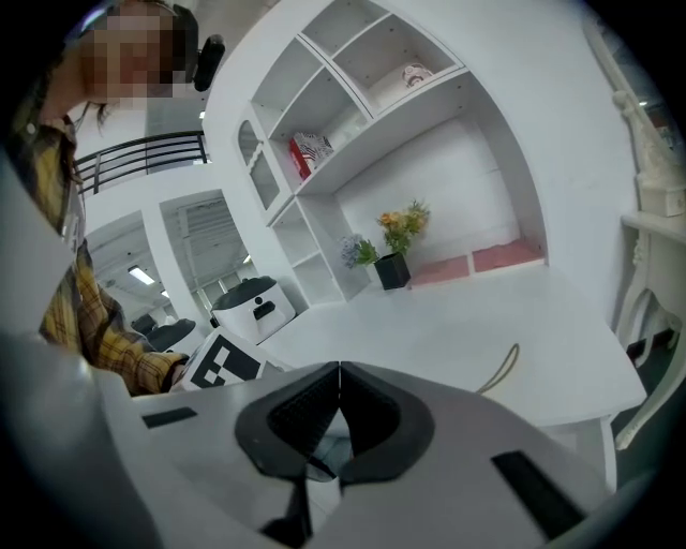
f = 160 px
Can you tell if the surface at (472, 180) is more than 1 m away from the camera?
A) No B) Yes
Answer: A
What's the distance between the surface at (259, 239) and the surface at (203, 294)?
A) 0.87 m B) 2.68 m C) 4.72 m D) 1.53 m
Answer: C
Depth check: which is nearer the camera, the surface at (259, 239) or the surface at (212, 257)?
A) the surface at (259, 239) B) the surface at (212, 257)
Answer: A
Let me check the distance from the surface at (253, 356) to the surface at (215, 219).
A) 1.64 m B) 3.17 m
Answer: B
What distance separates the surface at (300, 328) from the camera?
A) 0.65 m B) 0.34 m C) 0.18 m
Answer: A
